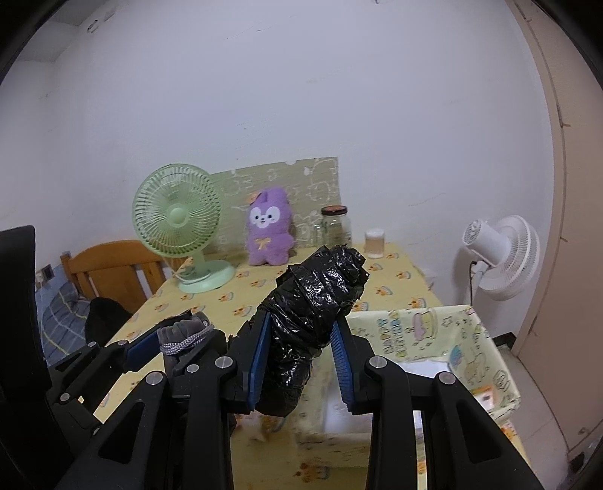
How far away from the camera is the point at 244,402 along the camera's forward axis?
0.06 metres

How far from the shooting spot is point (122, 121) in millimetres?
585

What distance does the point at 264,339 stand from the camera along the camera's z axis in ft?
0.32

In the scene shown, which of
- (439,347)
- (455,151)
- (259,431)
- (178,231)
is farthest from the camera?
(455,151)

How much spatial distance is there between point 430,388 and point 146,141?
952 millimetres

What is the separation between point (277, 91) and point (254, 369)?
73.9 cm

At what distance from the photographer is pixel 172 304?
51.6cm

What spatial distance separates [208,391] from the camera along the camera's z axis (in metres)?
0.06

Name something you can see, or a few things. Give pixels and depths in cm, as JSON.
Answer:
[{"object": "white fan", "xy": [497, 256], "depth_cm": 52.6}, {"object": "patterned open box", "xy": [445, 332], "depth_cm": 24.3}, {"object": "black plastic bag roll", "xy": [313, 301], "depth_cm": 11.0}]

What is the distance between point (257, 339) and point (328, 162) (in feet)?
2.16

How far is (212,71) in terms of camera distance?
0.53 metres

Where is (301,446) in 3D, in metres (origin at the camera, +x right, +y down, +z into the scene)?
(0.001, 0.135, 0.128)

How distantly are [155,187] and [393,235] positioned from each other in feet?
2.31

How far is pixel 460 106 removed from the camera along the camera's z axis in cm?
52.0

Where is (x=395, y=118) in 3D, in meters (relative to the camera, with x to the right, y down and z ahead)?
(0.297, -0.438, 0.576)

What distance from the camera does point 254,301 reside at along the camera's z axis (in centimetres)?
50.2

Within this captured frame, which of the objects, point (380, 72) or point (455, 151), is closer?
point (380, 72)

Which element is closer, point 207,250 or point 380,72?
point 380,72
